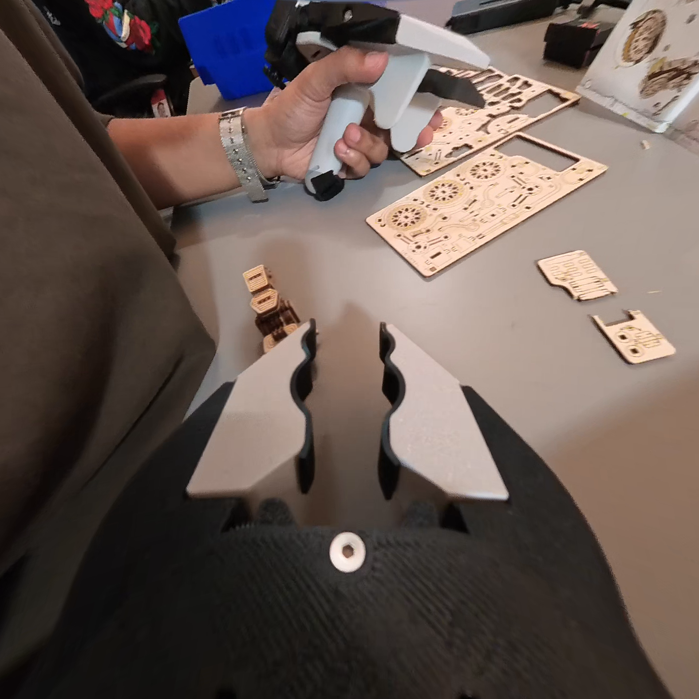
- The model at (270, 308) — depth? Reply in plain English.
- The camera sees the model at (270, 308) at a depth of 182 mm.
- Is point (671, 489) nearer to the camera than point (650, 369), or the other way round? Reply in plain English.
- Looking at point (650, 369) and point (671, 489), what sits nearer the lens is point (671, 489).
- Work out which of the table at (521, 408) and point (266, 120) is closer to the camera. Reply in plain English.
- Of the two, the table at (521, 408) and point (266, 120), the one nearest the camera is the table at (521, 408).
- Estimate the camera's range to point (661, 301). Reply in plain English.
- The camera sees point (661, 301) at a depth of 167 mm.
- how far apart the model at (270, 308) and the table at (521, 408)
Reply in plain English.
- The distance separating the model at (270, 308) and the table at (521, 408) is roughly 153 mm.
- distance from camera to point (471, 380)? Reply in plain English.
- The camera is separated from point (471, 380) by 170 mm.
